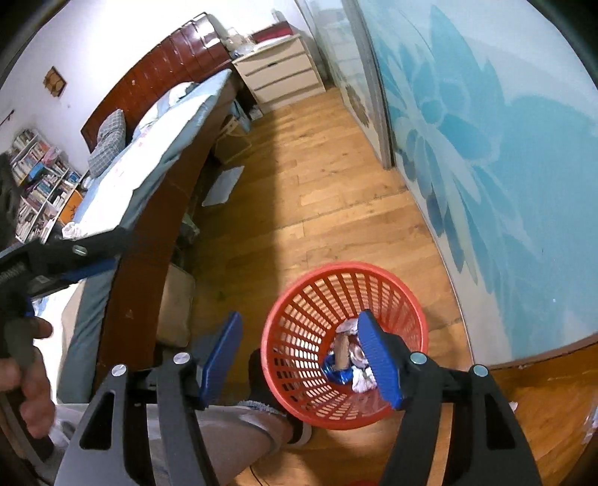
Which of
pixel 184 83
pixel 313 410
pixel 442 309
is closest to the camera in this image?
pixel 313 410

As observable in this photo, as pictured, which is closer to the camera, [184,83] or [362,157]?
[362,157]

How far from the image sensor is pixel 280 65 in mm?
1207

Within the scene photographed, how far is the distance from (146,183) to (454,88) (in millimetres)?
659

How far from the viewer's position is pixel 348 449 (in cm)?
42.2

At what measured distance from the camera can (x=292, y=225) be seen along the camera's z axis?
0.840m

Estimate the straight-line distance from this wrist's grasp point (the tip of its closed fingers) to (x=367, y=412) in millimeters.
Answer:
285

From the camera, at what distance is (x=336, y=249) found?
726mm

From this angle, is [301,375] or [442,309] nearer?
[301,375]

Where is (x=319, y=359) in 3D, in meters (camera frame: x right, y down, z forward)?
(0.047, 0.241, 0.510)

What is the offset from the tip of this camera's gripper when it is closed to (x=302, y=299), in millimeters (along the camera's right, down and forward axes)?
(6, 45, 312)

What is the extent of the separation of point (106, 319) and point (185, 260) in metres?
0.694

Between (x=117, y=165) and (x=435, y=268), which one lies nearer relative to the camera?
(x=435, y=268)

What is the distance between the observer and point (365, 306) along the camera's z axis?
20.03 inches

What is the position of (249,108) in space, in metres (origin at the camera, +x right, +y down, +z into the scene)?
(-0.387, -1.160, 1.507)

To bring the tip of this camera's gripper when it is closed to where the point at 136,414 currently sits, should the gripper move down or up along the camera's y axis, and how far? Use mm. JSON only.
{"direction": "down", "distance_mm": 19}

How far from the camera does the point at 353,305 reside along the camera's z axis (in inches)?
20.11

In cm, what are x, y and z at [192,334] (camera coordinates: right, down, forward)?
(-39.6, 28.4, 75.7)

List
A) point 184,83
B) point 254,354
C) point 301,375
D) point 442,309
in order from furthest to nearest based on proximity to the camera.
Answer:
1. point 184,83
2. point 254,354
3. point 442,309
4. point 301,375

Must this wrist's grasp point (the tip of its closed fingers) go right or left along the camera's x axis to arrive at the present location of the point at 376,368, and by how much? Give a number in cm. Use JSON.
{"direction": "right", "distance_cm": 3.1}

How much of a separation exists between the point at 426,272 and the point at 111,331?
30.11 inches

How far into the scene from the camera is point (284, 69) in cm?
123.4

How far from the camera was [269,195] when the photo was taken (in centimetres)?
97.6

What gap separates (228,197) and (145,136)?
1.722ft

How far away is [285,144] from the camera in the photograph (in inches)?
45.84

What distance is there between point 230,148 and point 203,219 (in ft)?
1.695

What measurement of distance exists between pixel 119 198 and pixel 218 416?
1.685ft
